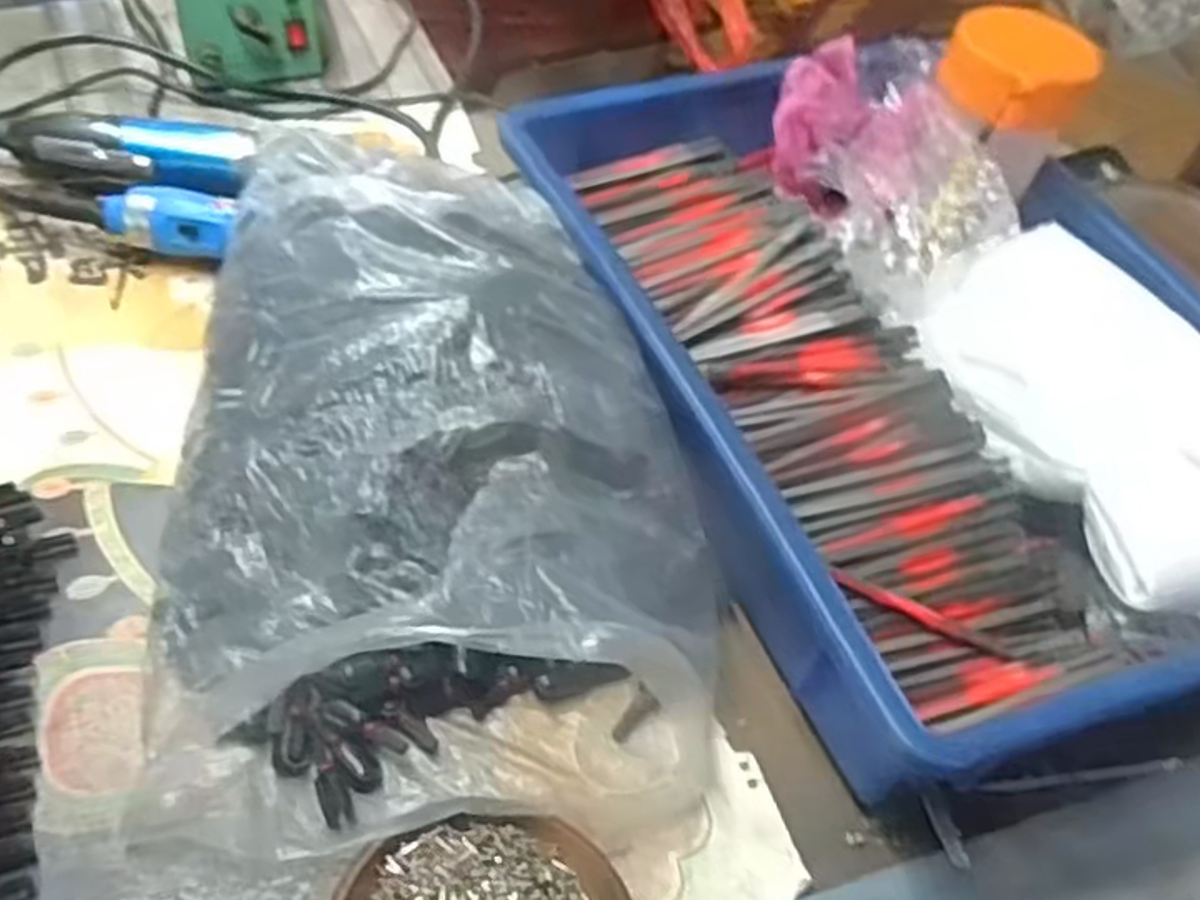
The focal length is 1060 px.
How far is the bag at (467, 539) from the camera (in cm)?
47.8
